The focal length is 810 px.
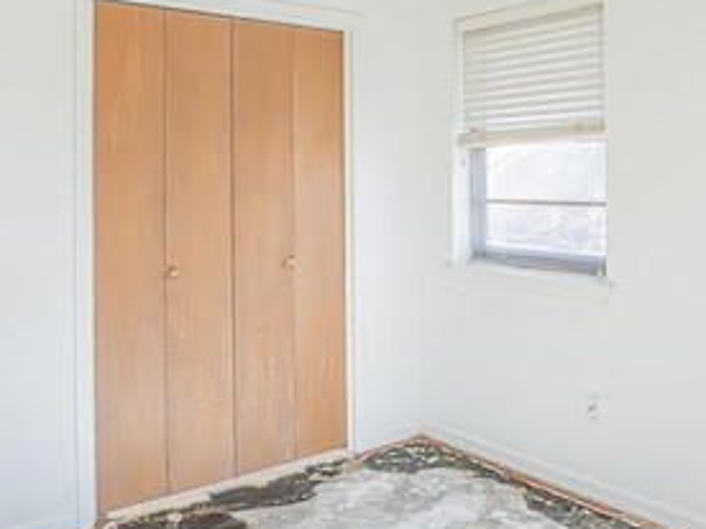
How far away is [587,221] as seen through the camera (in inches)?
132

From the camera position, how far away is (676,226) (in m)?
2.86

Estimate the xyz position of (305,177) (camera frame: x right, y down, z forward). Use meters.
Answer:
(-0.21, -0.40, 3.67)

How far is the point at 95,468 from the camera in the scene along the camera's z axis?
3245 mm

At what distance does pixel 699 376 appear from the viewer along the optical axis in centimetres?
286

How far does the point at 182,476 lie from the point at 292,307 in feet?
2.68

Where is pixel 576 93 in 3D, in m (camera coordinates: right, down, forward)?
(0.92, -0.70, 3.21)

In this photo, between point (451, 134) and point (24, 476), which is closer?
point (24, 476)

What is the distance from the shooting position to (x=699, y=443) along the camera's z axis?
2.89m

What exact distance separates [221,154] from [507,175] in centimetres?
130

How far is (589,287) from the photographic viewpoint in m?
3.20

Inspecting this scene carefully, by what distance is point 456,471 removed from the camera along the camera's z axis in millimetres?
3634

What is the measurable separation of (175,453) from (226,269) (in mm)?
759

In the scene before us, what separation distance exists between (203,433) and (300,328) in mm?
603

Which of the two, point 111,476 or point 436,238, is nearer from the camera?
point 111,476

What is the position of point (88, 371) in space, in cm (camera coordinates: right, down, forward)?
(-98, 39, 318)

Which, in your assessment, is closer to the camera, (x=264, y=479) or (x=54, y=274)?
(x=54, y=274)

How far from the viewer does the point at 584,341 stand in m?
3.26

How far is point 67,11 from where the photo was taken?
2.98m

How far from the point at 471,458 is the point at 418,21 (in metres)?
2.10

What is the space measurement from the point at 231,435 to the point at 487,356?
1173 mm
